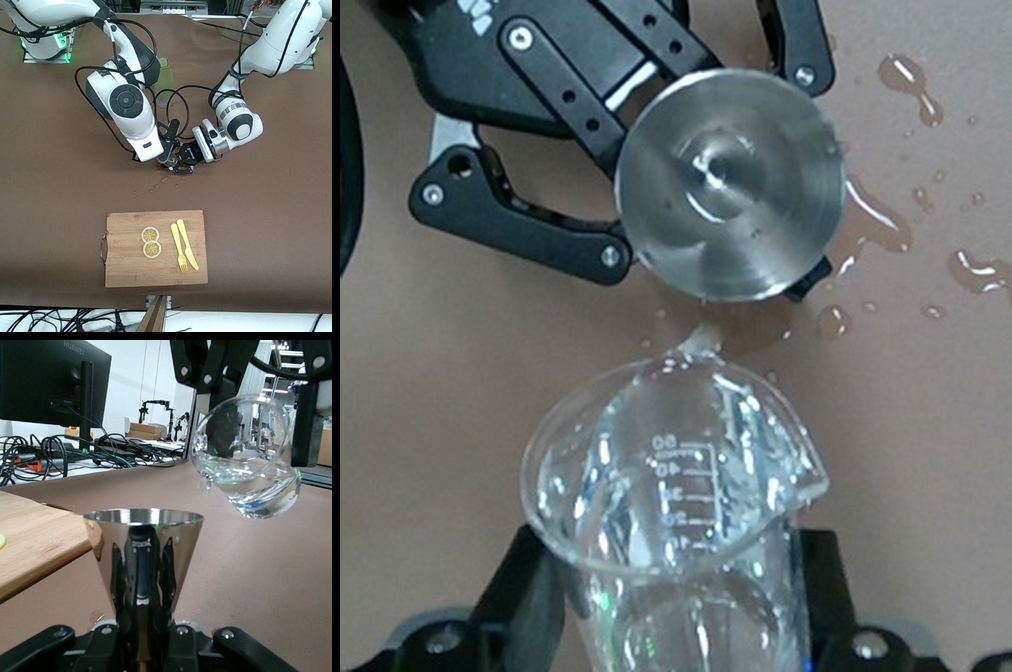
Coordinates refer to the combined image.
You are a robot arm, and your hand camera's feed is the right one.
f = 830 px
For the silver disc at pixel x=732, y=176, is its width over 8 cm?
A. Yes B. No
B.
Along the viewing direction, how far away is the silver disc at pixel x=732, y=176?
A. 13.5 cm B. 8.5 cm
A.
